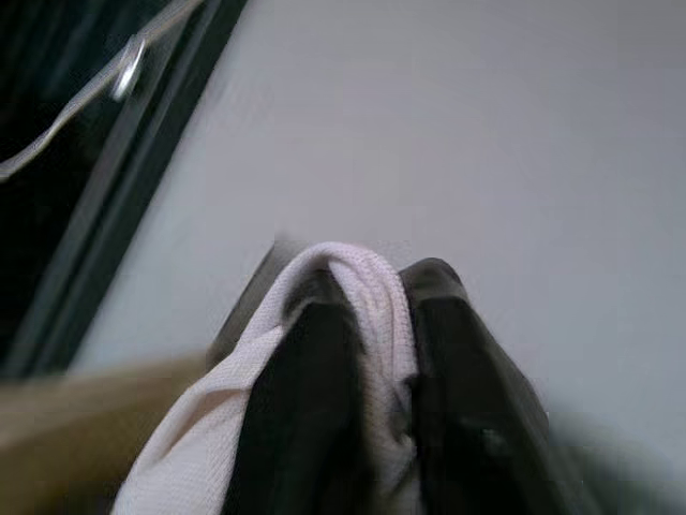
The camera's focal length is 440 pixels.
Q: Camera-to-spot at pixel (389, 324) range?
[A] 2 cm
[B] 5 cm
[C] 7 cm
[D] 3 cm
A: C
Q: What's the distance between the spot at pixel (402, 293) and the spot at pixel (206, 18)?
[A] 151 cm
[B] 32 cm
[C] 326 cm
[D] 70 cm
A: D
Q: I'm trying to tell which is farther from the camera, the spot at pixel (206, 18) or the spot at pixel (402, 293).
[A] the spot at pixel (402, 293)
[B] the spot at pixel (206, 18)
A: B
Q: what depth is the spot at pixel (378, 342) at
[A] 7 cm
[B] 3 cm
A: A
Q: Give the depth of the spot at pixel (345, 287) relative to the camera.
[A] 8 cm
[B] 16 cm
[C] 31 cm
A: A
